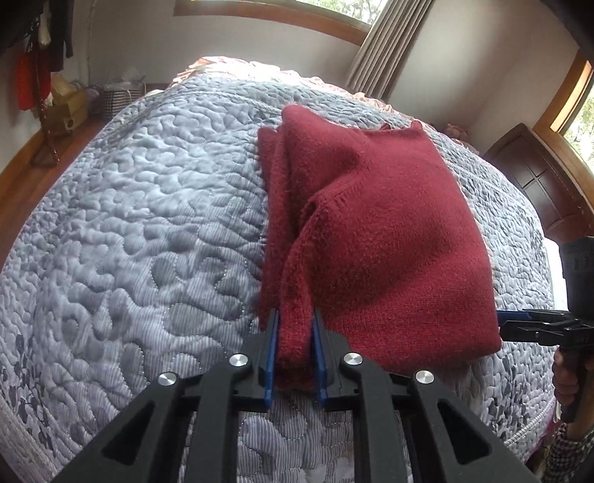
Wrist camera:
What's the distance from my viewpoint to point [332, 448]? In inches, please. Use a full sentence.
Point [332, 448] sits 4.1 in from the camera.
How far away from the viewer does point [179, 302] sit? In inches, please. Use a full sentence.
Looking through the camera, point [179, 302] is about 4.6 in away.
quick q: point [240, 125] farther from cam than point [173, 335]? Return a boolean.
True
